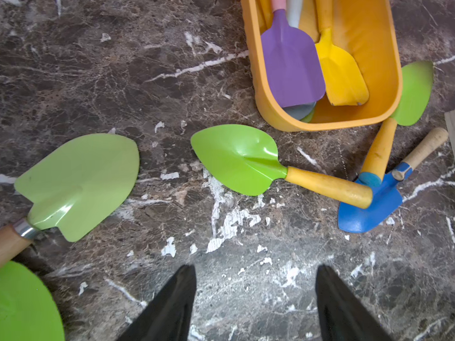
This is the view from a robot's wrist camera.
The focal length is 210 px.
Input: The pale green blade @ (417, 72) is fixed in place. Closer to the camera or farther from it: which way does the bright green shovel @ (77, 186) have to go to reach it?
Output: farther
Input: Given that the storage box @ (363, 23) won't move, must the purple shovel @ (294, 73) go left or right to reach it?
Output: right
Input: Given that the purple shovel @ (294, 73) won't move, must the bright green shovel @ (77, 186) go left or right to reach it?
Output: right
